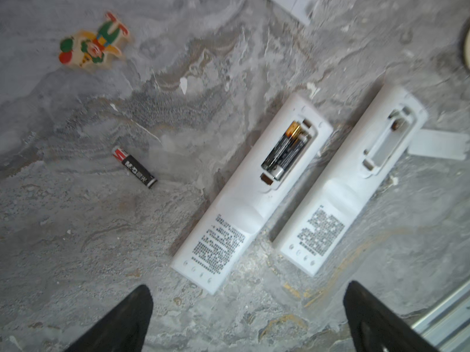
Q1. Which direction, right or left from the camera's perspective, does the battery at [124, 157] travel if someone pushes it directly away from the long white plastic remote control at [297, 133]?
A1. left

Q2. In this photo, which way should my eyes move to go from the battery at [124, 157] to the long white plastic remote control, right or left?
A2. right

